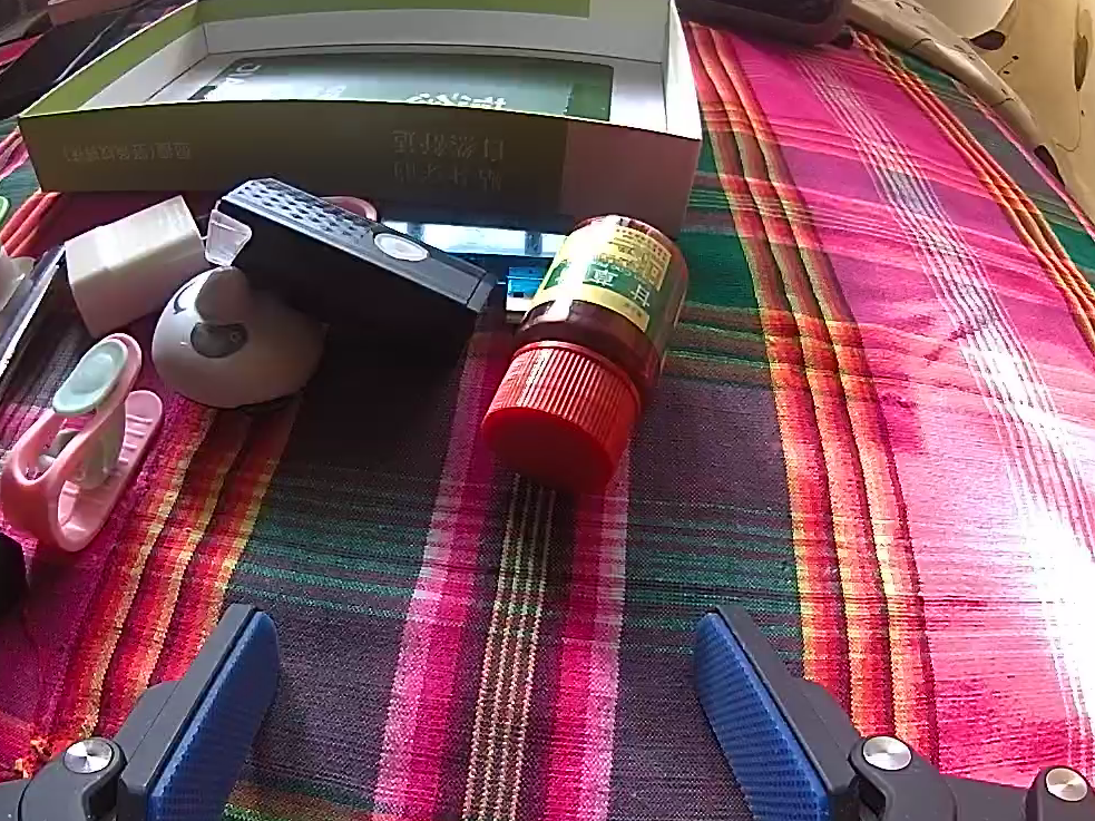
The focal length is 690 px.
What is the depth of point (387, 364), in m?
0.164
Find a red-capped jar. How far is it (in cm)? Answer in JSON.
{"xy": [593, 342], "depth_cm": 12.8}
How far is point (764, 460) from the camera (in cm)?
14.6
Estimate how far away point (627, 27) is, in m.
0.268
